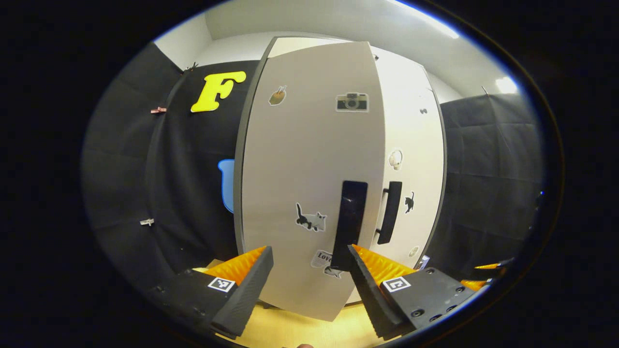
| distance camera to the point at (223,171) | 632 mm |
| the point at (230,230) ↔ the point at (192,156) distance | 474 mm |
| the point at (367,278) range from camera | 76 mm |
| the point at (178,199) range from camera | 598 mm |
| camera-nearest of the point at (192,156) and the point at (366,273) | The point at (366,273) |
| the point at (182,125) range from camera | 586 mm |
